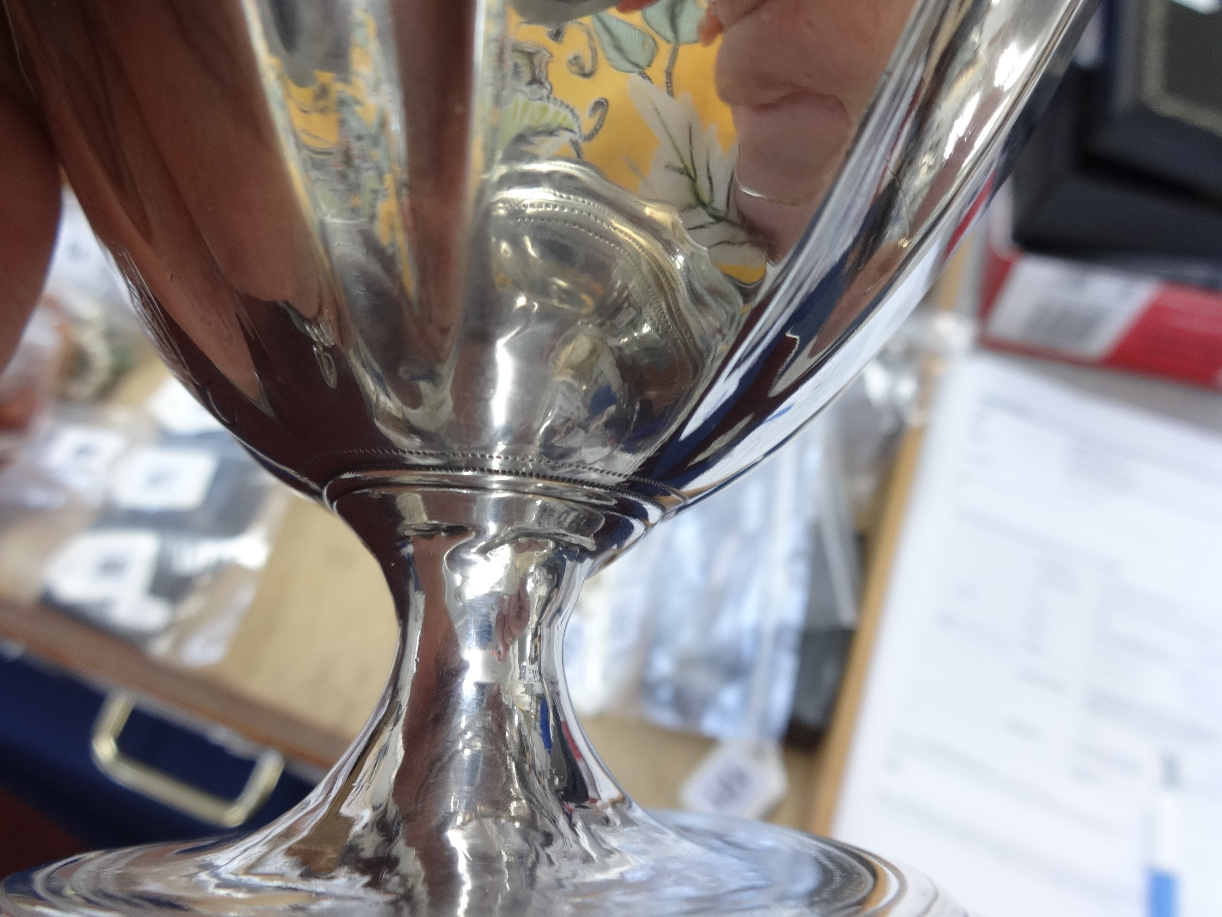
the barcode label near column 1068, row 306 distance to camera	404 millimetres
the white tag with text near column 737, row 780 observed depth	324 millimetres
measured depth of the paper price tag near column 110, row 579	357 millimetres
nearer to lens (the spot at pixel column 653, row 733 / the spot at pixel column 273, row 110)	The spot at pixel column 273, row 110
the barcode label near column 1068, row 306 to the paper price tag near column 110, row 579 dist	321 millimetres
